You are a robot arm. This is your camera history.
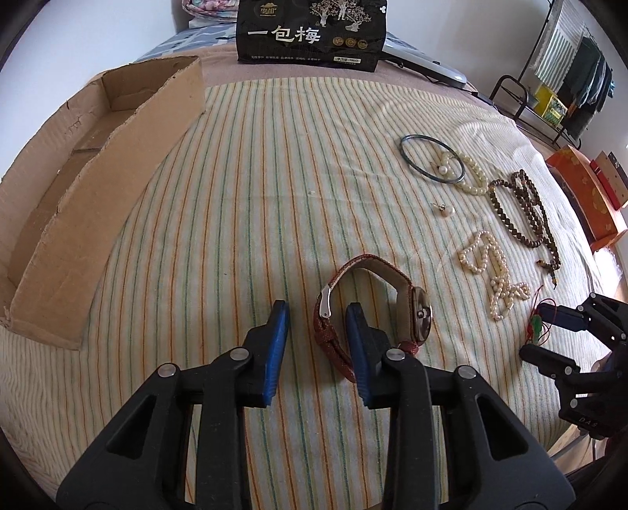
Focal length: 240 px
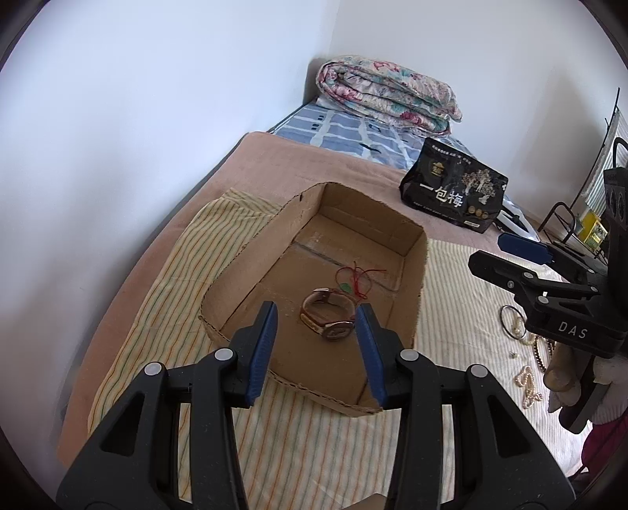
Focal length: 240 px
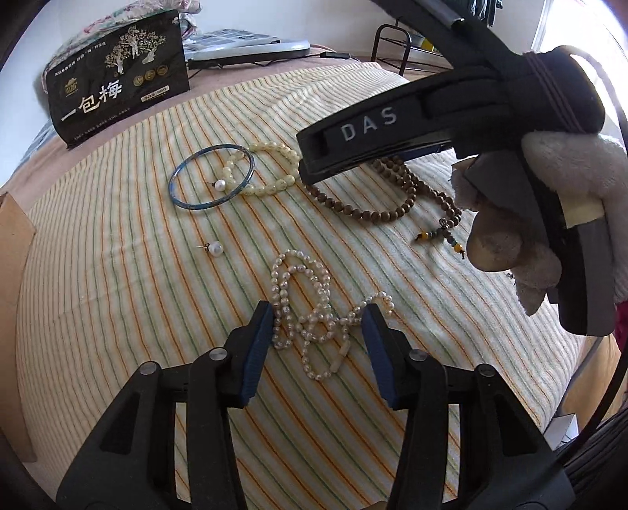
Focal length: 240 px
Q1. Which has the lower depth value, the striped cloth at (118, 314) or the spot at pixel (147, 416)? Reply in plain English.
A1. Of the two, the striped cloth at (118, 314) and the spot at pixel (147, 416), the one nearest the camera is the spot at pixel (147, 416).

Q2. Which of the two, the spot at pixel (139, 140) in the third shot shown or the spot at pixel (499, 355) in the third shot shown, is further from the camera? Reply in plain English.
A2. Checking the spot at pixel (139, 140) in the third shot shown against the spot at pixel (499, 355) in the third shot shown, the farther from the camera turns out to be the spot at pixel (139, 140) in the third shot shown.

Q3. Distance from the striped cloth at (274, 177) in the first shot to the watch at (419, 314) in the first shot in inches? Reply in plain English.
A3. A string stretched from the watch at (419, 314) in the first shot to the striped cloth at (274, 177) in the first shot would measure 5.0 inches.

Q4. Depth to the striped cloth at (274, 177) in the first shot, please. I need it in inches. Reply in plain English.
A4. Along the camera's viewing axis, the striped cloth at (274, 177) in the first shot is 6.5 inches out.

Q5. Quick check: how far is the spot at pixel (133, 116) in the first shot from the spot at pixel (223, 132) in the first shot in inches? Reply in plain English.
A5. Between the spot at pixel (133, 116) in the first shot and the spot at pixel (223, 132) in the first shot, the distance is 3.7 inches.

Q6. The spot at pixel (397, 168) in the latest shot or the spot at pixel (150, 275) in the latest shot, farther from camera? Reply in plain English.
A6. Between the spot at pixel (150, 275) in the latest shot and the spot at pixel (397, 168) in the latest shot, the one that lies farther from the camera is the spot at pixel (397, 168) in the latest shot.

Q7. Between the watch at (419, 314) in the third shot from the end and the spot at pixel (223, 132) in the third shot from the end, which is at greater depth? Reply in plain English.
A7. Of the watch at (419, 314) in the third shot from the end and the spot at pixel (223, 132) in the third shot from the end, the one with the larger depth is the spot at pixel (223, 132) in the third shot from the end.

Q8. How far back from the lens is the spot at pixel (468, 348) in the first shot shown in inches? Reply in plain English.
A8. Measured from the camera, the spot at pixel (468, 348) in the first shot shown is 4.7 inches away.

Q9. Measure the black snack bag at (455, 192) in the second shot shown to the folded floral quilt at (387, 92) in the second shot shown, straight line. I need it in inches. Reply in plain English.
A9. Measured point to point, the black snack bag at (455, 192) in the second shot shown and the folded floral quilt at (387, 92) in the second shot shown are 31.4 inches apart.

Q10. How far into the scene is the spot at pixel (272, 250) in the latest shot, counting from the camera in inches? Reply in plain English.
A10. The camera is separated from the spot at pixel (272, 250) in the latest shot by 5.5 inches.

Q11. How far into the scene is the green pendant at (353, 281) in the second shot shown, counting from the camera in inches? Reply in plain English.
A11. Along the camera's viewing axis, the green pendant at (353, 281) in the second shot shown is 11.8 inches out.

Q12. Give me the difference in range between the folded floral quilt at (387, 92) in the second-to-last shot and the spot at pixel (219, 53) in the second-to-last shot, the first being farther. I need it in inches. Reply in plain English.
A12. The difference in camera distance, the folded floral quilt at (387, 92) in the second-to-last shot minus the spot at pixel (219, 53) in the second-to-last shot, is 25.6 inches.

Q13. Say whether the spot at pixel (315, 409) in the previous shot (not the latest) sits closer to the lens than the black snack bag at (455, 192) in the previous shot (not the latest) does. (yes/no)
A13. yes

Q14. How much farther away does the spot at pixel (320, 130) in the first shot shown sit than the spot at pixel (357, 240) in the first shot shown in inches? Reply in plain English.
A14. The extra depth of the spot at pixel (320, 130) in the first shot shown over the spot at pixel (357, 240) in the first shot shown is 2.1 inches.

